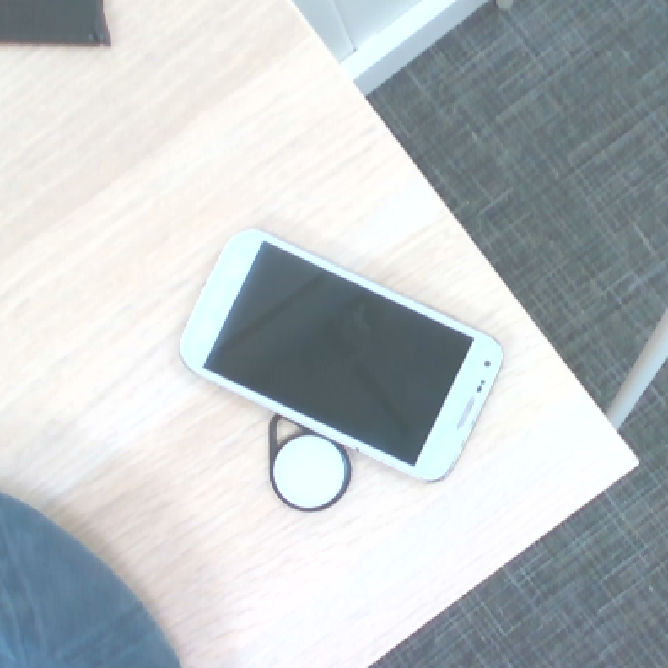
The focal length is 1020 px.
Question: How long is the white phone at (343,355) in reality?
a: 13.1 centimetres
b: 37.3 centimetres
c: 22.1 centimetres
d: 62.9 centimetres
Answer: a

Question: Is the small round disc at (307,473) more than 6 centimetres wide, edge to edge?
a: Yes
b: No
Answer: b

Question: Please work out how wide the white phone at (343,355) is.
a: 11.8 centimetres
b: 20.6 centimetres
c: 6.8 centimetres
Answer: c

